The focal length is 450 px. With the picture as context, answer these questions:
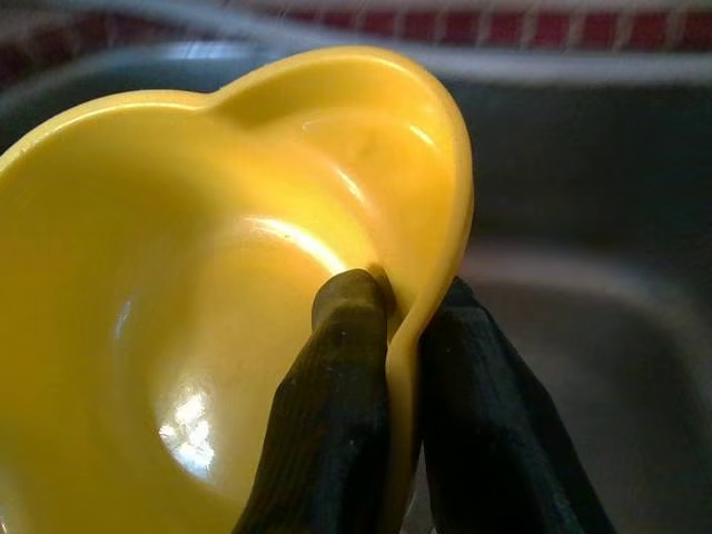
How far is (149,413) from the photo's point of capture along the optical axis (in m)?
0.117

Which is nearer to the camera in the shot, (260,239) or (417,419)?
(417,419)

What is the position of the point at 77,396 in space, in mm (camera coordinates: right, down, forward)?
(-73, 36, 116)

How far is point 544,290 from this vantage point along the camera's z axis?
28.0 centimetres

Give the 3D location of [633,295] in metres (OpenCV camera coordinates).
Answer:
(0.168, 0.022, 0.264)

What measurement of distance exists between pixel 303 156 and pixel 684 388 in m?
0.256

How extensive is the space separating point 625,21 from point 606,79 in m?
0.035

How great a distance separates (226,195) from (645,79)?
184mm

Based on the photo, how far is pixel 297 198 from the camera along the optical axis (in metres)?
0.113

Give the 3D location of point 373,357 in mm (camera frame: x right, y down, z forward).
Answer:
(3, 14, 62)

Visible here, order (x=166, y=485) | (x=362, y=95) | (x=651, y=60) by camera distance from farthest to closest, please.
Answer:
(x=651, y=60), (x=166, y=485), (x=362, y=95)

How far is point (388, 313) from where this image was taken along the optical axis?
88mm

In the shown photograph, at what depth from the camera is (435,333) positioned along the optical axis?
6.6cm

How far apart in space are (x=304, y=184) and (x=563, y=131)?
6.22 inches

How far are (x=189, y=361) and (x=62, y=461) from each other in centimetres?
3.7

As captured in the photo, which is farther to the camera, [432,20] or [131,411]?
[432,20]

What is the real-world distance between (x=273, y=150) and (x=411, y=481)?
0.076 metres

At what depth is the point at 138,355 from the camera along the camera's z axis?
12.2 centimetres

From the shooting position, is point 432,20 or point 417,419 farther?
point 432,20

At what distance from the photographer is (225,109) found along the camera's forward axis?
0.094 metres

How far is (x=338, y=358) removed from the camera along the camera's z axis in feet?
0.203

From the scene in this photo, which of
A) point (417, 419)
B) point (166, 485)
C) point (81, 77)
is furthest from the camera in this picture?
point (81, 77)

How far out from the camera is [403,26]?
0.693 feet
